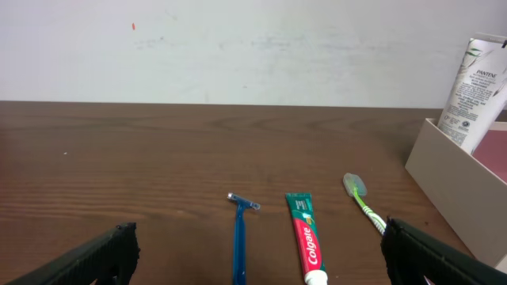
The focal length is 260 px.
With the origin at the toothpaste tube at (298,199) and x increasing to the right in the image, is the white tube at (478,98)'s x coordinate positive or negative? positive
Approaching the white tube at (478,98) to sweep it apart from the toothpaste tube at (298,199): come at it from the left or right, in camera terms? left
